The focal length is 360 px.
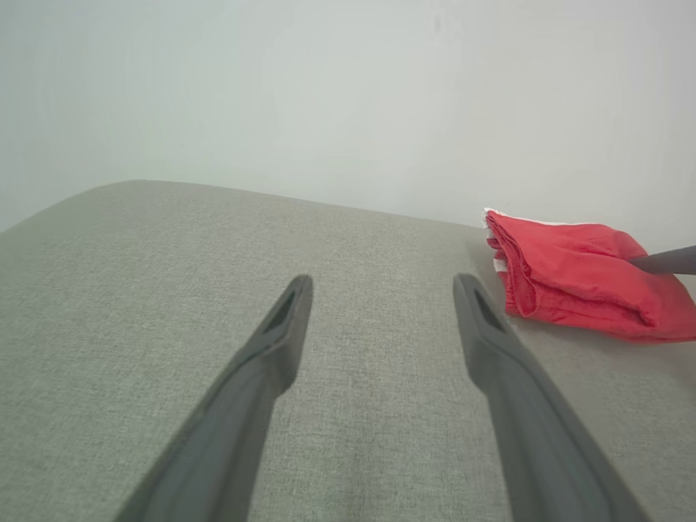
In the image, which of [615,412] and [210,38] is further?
[210,38]

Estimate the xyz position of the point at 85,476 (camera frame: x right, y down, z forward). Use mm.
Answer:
(-125, 103, 167)

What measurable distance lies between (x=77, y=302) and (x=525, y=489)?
30.4 centimetres

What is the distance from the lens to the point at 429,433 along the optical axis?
19.9cm

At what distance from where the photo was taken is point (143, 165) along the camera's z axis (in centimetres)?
63.9

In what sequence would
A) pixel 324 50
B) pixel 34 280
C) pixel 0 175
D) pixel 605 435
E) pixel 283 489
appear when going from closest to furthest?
1. pixel 283 489
2. pixel 605 435
3. pixel 34 280
4. pixel 324 50
5. pixel 0 175

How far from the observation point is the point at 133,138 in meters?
0.618

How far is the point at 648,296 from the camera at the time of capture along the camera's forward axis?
26.0cm

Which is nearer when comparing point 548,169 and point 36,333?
point 36,333

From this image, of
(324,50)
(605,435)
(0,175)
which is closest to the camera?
(605,435)

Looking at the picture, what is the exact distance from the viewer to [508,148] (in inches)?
23.12

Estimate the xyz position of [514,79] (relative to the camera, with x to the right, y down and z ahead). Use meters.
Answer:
(0.263, -0.288, 0.538)

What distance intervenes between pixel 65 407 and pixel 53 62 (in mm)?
622

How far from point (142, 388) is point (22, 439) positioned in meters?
0.057

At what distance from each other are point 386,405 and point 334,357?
48 mm

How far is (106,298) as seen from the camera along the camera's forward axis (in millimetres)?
266

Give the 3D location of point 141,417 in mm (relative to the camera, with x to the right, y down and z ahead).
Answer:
(-112, 85, 193)

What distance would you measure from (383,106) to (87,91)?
0.475 metres

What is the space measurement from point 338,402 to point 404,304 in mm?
107

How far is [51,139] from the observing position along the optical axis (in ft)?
2.061

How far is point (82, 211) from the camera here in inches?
15.56

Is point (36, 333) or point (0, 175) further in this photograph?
point (0, 175)

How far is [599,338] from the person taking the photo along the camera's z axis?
0.915 ft
